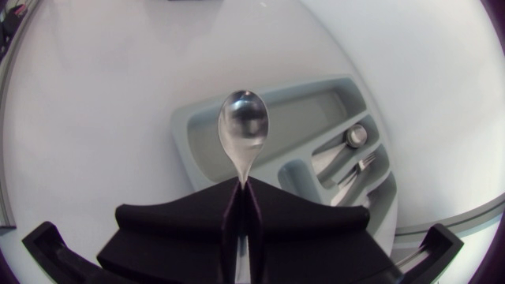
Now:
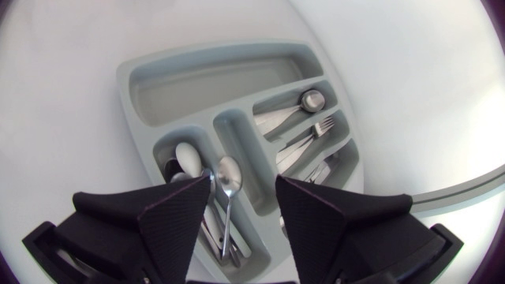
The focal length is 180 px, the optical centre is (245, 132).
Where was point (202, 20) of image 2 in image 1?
[248, 54]
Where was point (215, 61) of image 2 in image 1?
[269, 103]
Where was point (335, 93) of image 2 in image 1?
[377, 127]
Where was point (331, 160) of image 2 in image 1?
[371, 193]
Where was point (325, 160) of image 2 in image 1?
[367, 195]
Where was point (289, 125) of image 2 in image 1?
[337, 164]
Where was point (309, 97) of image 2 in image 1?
[353, 132]
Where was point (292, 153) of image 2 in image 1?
[339, 191]
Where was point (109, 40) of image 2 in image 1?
[153, 77]
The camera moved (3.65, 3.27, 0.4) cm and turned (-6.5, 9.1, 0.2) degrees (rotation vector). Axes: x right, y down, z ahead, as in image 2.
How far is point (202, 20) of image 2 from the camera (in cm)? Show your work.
Match in image 1: (248, 54)
Lens distortion: too large to triangulate
Depth by eye ≈ 26.3 cm
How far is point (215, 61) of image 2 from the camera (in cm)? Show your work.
Match in image 1: (269, 103)
Lens distortion: too large to triangulate
Depth by eye ≈ 23.9 cm
